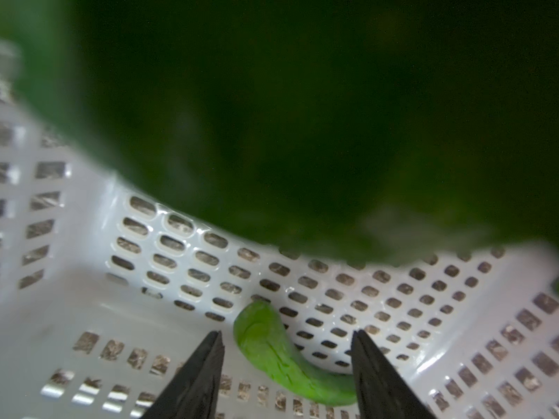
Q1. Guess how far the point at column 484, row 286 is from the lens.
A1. 4.8 in

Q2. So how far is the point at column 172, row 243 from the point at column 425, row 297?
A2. 5.1 in

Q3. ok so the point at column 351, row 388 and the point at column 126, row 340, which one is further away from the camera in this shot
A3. The point at column 351, row 388

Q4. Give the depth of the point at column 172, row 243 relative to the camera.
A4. 4.1 in

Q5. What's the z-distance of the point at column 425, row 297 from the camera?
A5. 4.8 in

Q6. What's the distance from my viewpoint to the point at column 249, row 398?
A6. 4.5 in

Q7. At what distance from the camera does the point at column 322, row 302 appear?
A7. 4.7 in

